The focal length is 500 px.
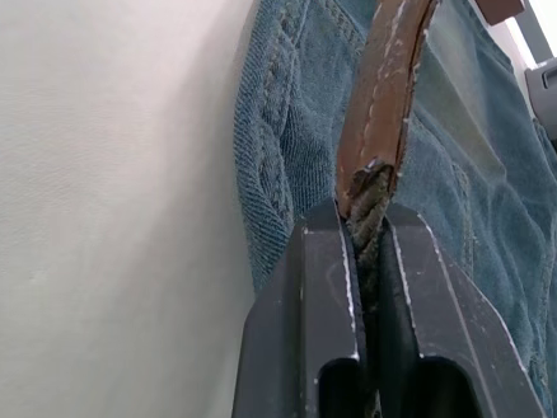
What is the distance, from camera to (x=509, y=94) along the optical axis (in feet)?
1.246

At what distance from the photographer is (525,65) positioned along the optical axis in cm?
56.3

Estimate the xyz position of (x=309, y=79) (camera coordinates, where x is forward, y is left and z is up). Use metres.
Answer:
(0.163, -0.010, 0.043)

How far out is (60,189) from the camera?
0.302ft

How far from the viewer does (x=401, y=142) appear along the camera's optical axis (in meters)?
0.077

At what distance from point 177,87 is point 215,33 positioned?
26 millimetres

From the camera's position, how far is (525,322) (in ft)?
0.812

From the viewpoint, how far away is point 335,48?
18.3 cm

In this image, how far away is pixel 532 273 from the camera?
0.284 m

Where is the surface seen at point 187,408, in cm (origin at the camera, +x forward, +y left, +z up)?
(9.9, 1.7, -3.8)

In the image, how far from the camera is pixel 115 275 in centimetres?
9.6

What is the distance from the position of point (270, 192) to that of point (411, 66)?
57 millimetres

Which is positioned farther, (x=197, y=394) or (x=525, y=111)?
(x=525, y=111)

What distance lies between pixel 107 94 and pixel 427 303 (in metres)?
0.077

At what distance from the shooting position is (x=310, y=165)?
144 mm

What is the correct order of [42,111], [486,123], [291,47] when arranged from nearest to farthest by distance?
[42,111]
[291,47]
[486,123]

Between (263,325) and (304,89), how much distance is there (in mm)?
107

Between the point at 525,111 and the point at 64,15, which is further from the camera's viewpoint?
the point at 525,111

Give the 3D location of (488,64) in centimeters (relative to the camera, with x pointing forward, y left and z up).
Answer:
(37.9, -16.7, 11.6)

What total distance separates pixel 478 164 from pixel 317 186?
17.2cm

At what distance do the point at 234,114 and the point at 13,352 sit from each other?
3.03 inches

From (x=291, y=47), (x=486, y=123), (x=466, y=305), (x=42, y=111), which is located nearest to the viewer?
(x=466, y=305)

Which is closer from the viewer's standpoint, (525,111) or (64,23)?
(64,23)
